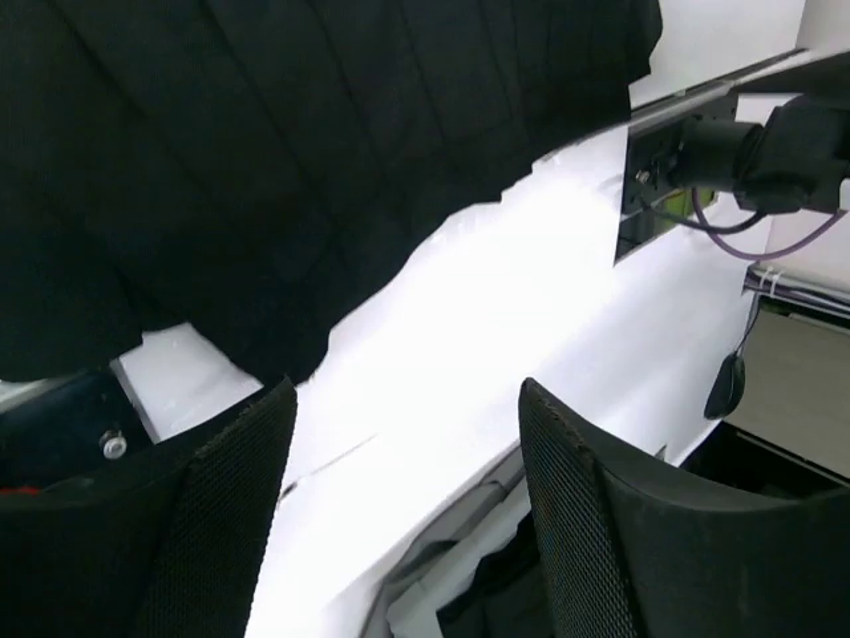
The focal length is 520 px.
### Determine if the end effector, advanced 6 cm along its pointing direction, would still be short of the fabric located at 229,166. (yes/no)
Yes.

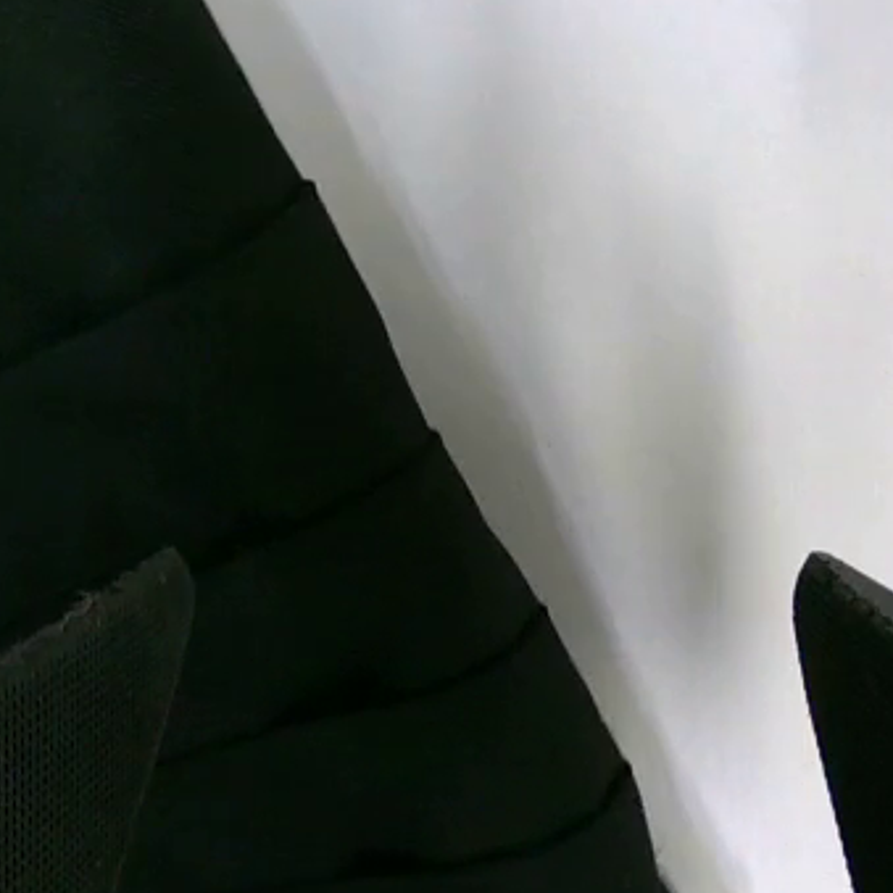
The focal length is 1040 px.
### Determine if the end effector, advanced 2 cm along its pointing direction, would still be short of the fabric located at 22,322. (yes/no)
Yes.

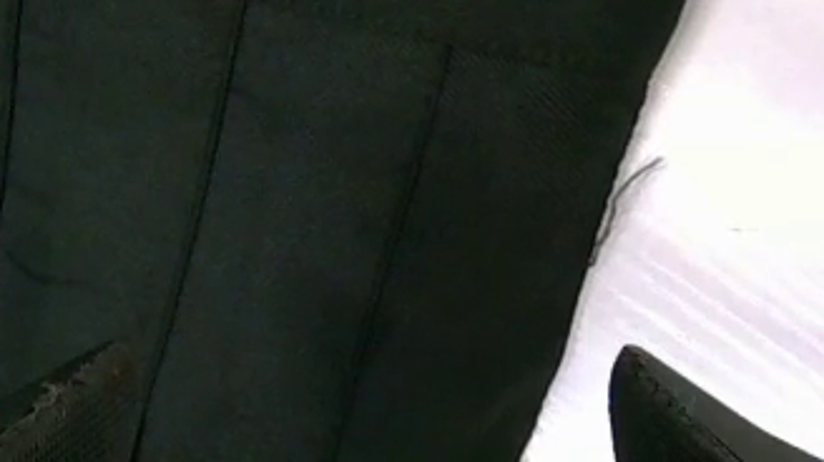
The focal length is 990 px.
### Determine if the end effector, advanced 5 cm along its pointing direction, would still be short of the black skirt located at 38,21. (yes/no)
Yes.

